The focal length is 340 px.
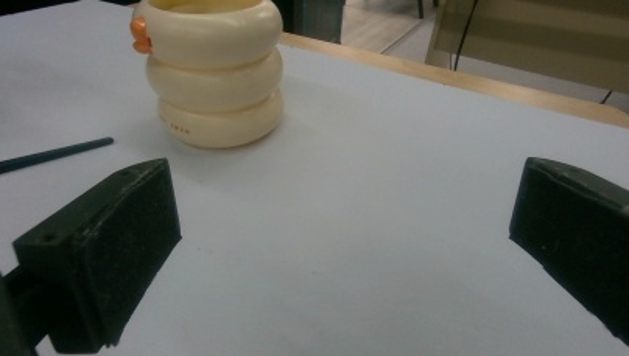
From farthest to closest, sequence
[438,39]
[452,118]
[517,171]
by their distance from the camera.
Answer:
1. [438,39]
2. [452,118]
3. [517,171]

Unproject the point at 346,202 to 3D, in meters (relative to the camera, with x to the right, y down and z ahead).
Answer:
(0.022, 0.017, 0.229)

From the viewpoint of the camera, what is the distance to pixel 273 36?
0.778 ft

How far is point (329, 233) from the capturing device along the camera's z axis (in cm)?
20.8

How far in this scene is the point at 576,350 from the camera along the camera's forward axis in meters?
0.155

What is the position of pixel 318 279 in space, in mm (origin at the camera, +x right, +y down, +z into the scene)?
(2, 55, 183)

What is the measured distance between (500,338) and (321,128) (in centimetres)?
20.4

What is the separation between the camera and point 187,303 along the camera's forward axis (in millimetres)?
171

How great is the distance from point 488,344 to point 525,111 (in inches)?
10.41

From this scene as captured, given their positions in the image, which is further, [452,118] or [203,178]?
[452,118]

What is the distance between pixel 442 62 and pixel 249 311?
5.250 ft

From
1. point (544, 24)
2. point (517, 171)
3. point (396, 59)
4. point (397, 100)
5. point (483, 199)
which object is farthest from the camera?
point (544, 24)

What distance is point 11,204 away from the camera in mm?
218

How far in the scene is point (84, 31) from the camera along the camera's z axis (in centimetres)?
46.4

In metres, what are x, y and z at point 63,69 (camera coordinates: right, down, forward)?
(-0.276, -0.120, 0.374)

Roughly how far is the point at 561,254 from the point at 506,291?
122 millimetres

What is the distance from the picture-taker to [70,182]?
9.29 inches

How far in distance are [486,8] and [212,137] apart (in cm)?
143.3

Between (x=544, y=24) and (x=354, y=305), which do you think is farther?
(x=544, y=24)

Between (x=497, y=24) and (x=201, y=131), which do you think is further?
(x=497, y=24)

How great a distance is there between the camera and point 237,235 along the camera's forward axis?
205 mm

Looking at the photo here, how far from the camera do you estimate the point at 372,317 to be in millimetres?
166

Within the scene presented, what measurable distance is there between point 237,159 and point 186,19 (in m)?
0.101
